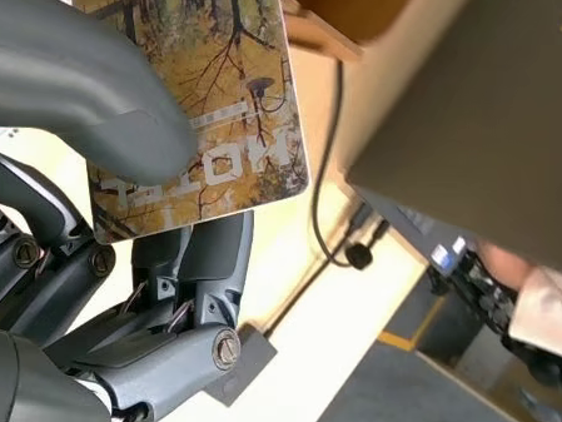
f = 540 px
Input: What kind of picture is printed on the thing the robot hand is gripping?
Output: It shows an autumn woodland scene with bare dark branches and yellow-brown leaves.
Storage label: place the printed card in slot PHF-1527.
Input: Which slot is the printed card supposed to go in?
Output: The printed card should go in slot PHF-1527.
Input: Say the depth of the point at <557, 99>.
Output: Around 37.3 centimeters.
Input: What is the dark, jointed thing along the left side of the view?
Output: A robotic hand
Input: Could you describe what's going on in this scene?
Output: A dark grey robotic hand holds a card with a forest picture and pale lettering over a light-coloured tabletop. A black cable runs across the table, and a large blurry grey-brown shape fills the upper right. Beyond the table edge there is a grey floor with a yellow line, and part of another mechanical device.
